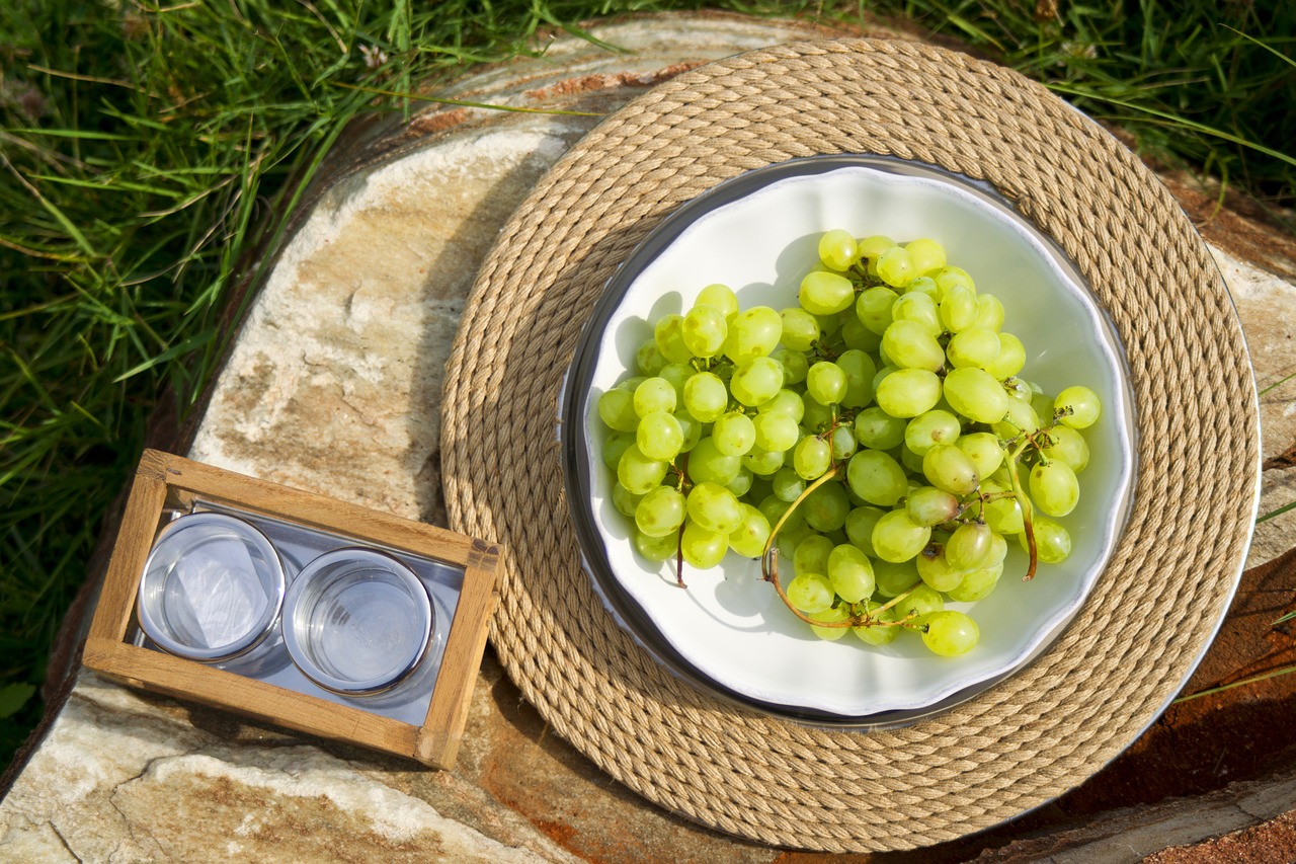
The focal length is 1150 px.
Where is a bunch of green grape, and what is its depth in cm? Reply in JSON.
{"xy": [852, 444], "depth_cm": 50.7}
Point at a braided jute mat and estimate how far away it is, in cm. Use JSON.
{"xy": [1005, 715], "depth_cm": 54.9}
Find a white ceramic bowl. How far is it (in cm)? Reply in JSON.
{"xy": [767, 272], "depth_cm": 55.5}
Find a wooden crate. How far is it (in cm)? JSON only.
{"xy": [260, 696], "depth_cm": 50.7}
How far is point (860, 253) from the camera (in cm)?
53.6
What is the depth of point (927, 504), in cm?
47.0
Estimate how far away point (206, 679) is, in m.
0.509
